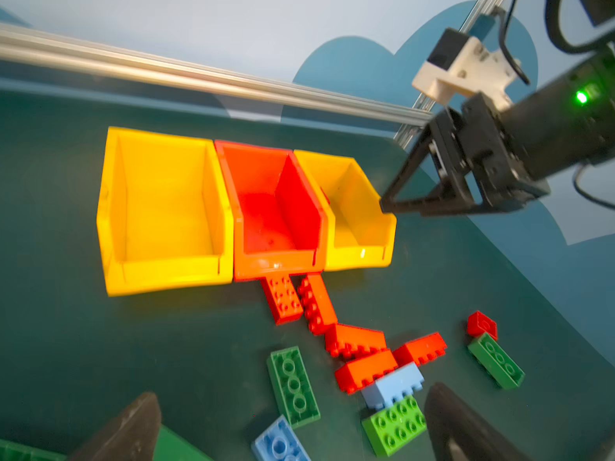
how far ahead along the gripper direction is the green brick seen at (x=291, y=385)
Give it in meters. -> 0.115 meters
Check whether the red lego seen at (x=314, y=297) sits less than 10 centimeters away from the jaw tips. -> no
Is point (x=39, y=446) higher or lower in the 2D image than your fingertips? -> lower
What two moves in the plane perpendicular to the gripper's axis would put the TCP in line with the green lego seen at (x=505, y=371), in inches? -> right by 11.7 inches / down by 8.2 inches
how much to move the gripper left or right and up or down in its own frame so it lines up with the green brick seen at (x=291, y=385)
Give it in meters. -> right by 0.007 meters / down by 0.142 meters
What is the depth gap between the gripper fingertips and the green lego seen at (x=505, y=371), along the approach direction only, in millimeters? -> 181 millimeters
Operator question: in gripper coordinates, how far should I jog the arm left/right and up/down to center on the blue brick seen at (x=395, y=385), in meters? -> right by 0.118 meters / down by 0.158 meters
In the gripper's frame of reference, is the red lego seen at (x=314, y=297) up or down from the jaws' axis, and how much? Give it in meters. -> down by 0.099 meters
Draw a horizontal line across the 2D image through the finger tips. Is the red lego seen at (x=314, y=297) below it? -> no
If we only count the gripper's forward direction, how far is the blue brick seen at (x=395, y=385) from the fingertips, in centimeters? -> 12.6 centimeters
